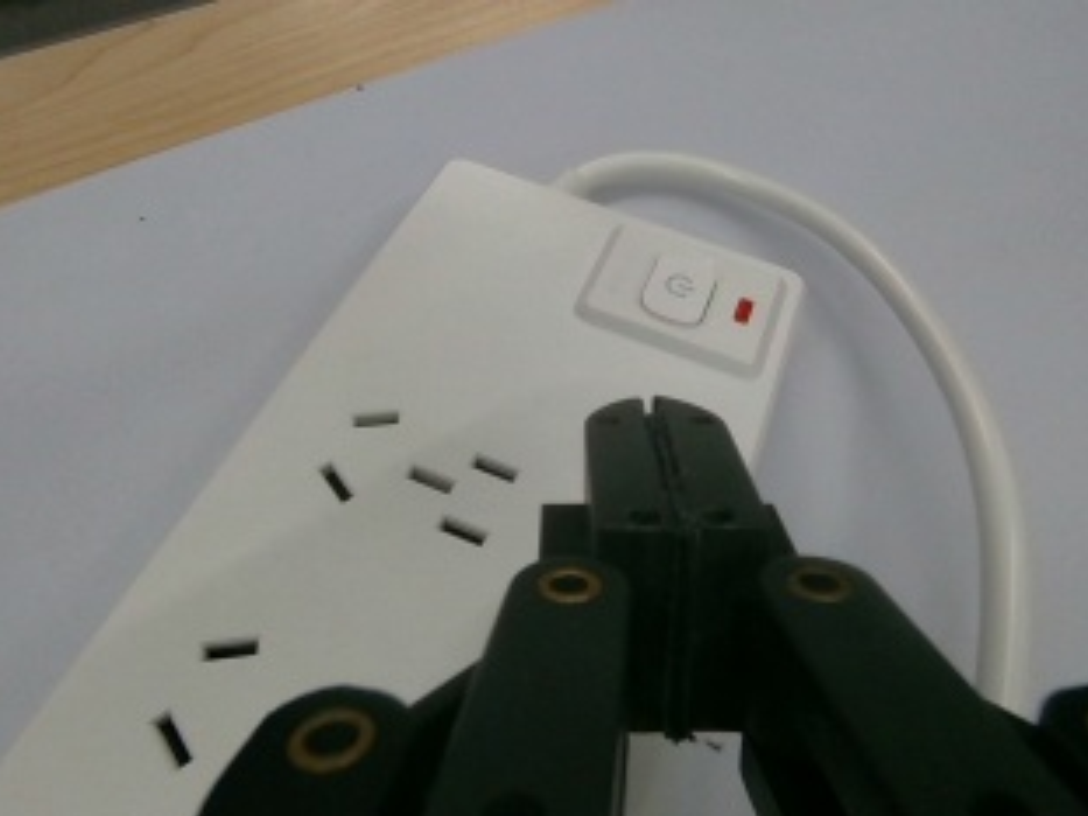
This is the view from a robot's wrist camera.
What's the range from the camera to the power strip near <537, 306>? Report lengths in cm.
15.2

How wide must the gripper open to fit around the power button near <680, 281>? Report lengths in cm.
1.3

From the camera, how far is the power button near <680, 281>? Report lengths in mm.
155

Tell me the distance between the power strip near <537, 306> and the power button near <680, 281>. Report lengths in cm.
3.0

